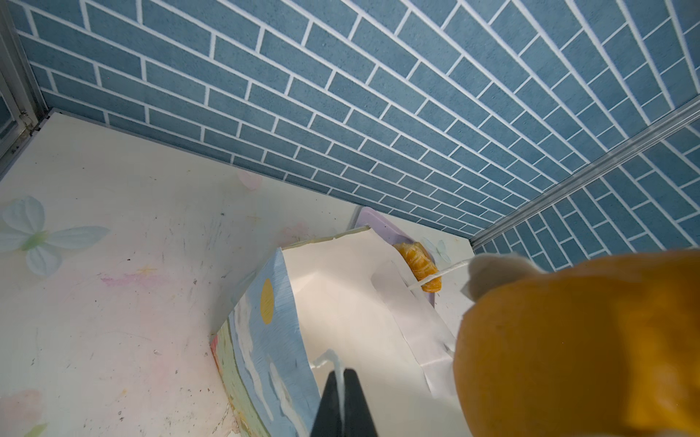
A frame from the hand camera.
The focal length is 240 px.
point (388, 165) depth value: 61 cm.
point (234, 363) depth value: 24 cm.
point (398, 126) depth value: 52 cm.
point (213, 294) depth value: 39 cm.
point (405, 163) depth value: 61 cm.
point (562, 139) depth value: 61 cm.
